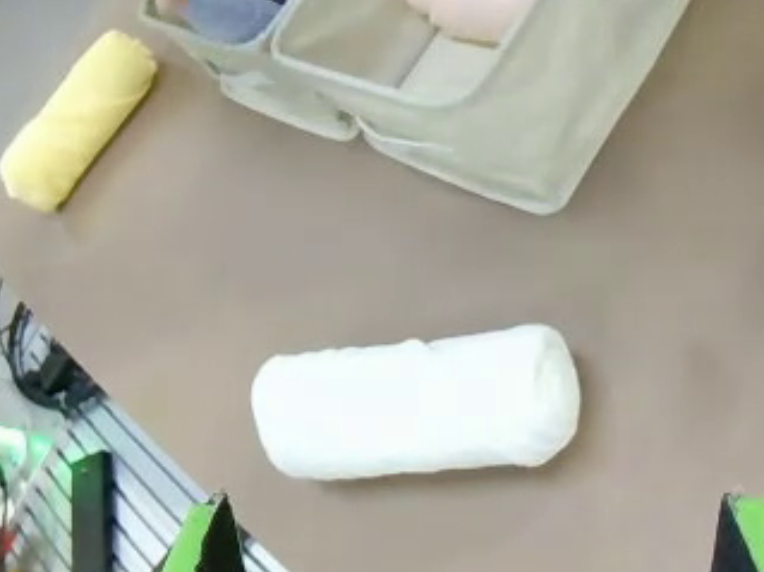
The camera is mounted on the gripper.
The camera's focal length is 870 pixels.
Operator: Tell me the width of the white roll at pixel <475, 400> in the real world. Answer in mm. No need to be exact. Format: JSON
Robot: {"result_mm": 81}
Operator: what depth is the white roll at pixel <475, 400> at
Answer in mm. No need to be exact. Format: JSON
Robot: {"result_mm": 510}
